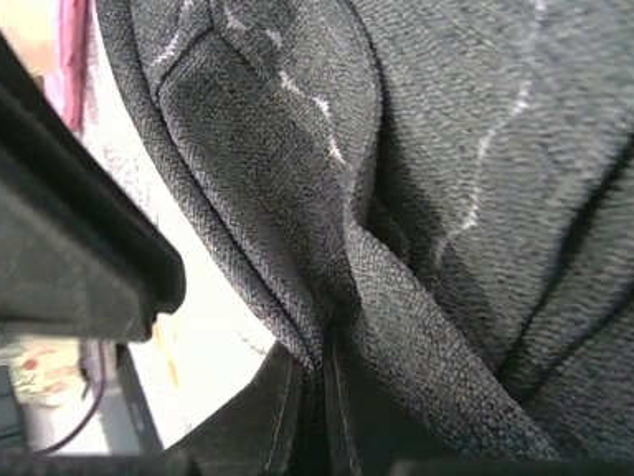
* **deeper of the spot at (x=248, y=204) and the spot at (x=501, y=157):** spot at (x=248, y=204)
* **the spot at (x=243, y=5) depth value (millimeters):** 139
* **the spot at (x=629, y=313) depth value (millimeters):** 82
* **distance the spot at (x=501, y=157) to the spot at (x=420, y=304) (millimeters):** 27
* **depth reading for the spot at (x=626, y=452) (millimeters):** 84
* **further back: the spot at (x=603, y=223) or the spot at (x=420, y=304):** spot at (x=420, y=304)
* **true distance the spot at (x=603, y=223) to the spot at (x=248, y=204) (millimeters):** 74
